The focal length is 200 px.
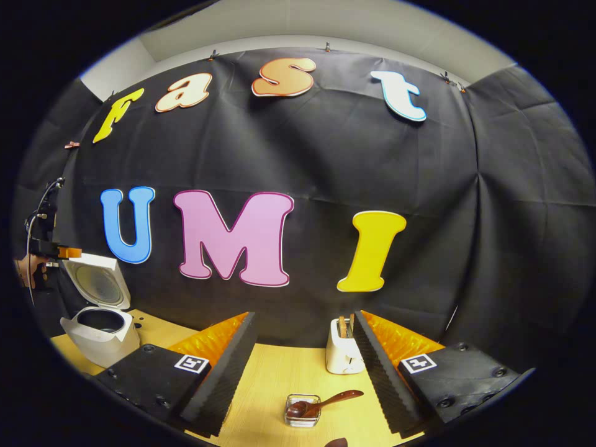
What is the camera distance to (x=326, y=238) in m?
0.56

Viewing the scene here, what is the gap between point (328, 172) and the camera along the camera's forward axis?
1.723 ft

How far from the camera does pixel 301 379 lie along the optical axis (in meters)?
0.44

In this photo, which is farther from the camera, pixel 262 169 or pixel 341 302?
pixel 341 302

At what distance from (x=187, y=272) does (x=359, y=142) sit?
2.275 ft

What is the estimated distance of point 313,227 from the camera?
1.804 feet

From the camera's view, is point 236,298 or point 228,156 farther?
point 236,298

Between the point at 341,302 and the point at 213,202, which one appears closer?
the point at 213,202

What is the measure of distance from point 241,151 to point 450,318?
950 millimetres

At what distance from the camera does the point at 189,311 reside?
1.997 ft

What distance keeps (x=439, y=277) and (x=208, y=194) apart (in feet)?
2.56

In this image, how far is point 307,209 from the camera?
1.777ft

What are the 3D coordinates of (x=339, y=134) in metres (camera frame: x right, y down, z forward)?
(0.118, -0.289, 0.505)

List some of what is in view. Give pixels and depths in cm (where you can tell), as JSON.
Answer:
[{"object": "rice cooker", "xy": [100, 338]}, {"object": "white toaster", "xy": [341, 354], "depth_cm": 43.8}, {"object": "small glass dish", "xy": [302, 411]}, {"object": "dark spoon", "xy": [351, 395]}, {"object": "table", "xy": [275, 379]}]

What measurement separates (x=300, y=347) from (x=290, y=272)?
399mm

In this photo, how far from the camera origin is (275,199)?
531mm

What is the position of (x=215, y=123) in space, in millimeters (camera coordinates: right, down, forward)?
(-258, -355, 505)

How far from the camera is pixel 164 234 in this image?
530mm
